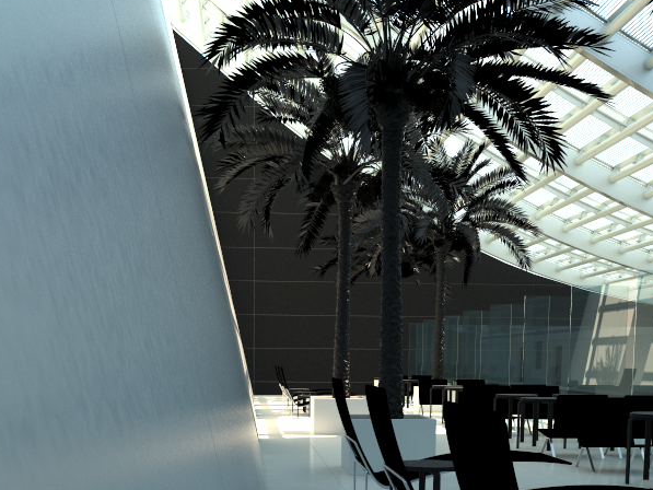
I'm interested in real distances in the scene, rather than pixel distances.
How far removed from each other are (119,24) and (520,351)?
20260mm

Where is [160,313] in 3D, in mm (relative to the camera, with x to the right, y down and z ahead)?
(-241, 97, 1396)

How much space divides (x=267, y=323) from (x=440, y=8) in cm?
2563

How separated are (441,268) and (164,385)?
24.0m

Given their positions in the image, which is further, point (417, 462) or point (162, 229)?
point (417, 462)

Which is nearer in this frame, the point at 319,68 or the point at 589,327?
the point at 319,68

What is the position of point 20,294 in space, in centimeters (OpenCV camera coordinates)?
(-16, 3, 51)

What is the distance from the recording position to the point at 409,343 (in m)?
33.7

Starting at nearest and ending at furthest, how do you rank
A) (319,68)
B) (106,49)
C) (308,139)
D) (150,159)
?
1. (106,49)
2. (150,159)
3. (319,68)
4. (308,139)

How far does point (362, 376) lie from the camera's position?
36.0 meters

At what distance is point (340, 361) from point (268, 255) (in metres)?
19.3

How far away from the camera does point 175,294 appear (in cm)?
187

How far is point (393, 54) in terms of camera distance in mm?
11880

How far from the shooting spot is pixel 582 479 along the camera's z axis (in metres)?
10.5

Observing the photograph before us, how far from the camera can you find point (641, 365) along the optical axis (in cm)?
1396

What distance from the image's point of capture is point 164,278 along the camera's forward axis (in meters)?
1.67

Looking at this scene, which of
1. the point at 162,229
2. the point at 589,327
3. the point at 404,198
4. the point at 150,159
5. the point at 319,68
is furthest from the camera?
the point at 404,198

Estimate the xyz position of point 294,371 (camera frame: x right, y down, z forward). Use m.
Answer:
(-1.19, 4.65, 35.77)

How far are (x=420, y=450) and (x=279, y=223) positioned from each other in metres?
25.9

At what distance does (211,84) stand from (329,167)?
20049 mm

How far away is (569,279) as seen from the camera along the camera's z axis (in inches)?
1437

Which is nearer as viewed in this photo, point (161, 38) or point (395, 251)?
point (161, 38)

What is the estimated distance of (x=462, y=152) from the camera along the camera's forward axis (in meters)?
23.6
